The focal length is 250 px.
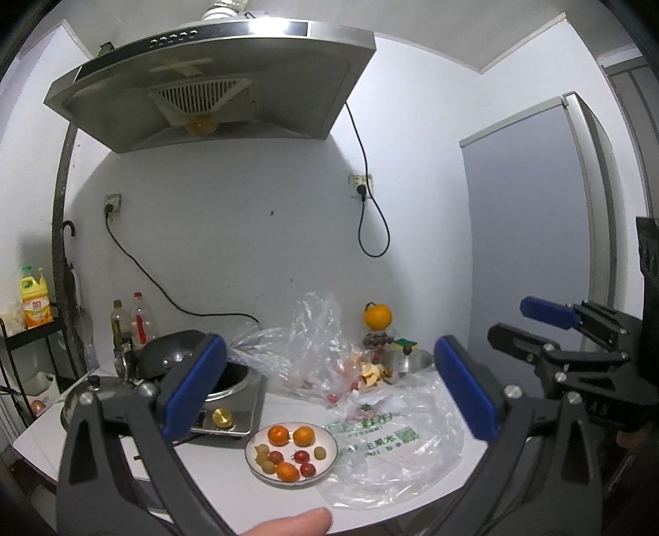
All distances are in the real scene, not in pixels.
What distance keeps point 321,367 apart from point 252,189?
0.630 metres

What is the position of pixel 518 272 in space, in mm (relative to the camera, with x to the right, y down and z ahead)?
(579, 19, 608)

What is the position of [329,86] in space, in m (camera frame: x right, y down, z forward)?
(0.004, -0.472, 0.542)

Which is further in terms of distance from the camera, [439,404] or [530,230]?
[530,230]

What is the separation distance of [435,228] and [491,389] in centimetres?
103.8

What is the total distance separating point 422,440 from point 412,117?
1.195 m

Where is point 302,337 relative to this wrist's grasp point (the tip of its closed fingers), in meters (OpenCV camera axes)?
(-0.060, 0.132, 0.446)

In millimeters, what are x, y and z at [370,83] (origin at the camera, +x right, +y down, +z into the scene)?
(190, -829, 914)

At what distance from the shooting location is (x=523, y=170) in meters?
0.537

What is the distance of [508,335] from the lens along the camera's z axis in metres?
0.128

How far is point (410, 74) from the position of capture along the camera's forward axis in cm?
95.7

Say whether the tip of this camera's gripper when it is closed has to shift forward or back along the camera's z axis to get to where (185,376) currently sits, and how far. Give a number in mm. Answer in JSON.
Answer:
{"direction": "back", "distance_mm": 50}

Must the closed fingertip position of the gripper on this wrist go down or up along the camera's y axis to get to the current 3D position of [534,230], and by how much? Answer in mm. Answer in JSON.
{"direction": "up", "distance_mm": 136}

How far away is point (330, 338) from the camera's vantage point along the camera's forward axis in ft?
2.132

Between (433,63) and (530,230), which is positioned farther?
(433,63)

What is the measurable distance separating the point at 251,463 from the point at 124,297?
800 mm

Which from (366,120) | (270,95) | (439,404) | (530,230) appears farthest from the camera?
(366,120)

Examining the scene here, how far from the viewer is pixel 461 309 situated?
105.5cm

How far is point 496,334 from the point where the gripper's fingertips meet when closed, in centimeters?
11.2

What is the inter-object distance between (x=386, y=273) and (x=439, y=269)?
0.850 ft

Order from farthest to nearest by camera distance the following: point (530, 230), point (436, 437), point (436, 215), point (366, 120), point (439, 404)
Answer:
point (436, 215), point (366, 120), point (530, 230), point (439, 404), point (436, 437)

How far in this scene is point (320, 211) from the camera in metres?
0.896

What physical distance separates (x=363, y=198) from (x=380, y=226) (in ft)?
0.424

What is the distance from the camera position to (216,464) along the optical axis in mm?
344

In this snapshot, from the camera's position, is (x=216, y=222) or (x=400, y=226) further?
(x=400, y=226)

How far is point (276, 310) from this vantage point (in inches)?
34.52

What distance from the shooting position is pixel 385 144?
3.085ft
